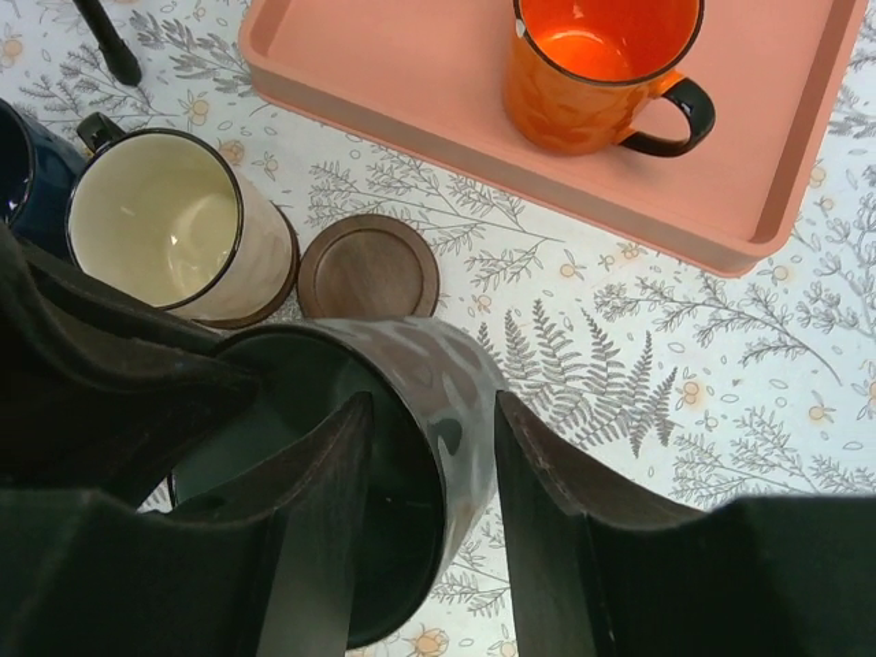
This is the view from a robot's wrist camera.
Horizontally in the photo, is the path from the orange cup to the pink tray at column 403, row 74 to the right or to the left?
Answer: Left
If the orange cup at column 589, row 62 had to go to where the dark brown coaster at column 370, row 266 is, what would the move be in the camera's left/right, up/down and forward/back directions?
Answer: 13.4 cm to the left; 12.2 cm down; 1.6 cm forward
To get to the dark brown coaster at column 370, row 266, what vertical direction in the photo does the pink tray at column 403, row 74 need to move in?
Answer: Down
